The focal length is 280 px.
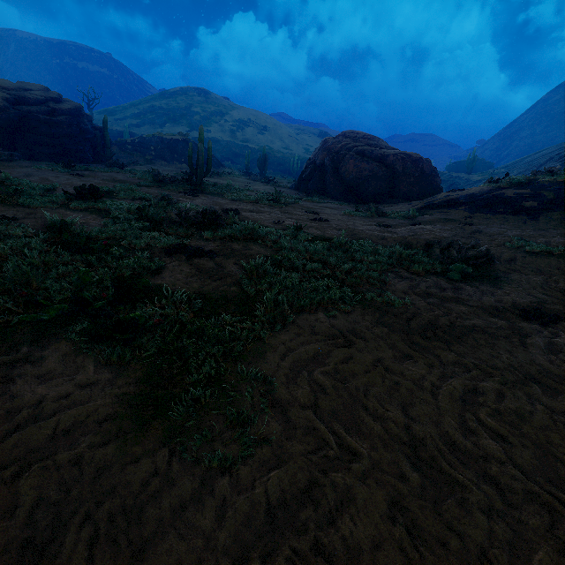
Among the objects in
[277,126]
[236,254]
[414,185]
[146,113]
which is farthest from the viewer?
[277,126]

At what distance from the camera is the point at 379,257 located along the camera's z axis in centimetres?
624

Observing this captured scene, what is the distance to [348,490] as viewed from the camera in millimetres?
1650

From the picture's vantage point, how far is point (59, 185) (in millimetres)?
10156

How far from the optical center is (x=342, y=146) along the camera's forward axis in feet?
64.7

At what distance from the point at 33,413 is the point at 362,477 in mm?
2167

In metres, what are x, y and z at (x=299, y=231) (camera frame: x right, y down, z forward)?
(0.46, -1.37, 7.60)

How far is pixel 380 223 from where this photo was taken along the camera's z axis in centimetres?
1116

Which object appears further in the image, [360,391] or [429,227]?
[429,227]

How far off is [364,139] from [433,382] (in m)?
20.6

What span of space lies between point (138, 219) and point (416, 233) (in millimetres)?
8147

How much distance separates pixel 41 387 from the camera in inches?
80.9

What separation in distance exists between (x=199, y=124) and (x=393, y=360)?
241 ft

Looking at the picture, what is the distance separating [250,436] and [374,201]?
17700mm

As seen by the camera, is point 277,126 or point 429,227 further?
point 277,126

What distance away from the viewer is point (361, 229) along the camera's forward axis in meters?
9.45

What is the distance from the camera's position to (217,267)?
481cm

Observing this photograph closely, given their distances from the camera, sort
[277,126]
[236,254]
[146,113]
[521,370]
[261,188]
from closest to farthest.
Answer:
[521,370], [236,254], [261,188], [146,113], [277,126]

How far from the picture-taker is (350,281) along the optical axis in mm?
4840

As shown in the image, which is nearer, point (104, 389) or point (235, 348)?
point (104, 389)

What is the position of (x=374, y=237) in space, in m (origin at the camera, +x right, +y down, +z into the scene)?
(2.79, -1.38, 8.55)

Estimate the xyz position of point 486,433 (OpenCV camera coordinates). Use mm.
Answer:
(1595, 1175, 2205)

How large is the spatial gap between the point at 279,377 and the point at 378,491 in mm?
1071
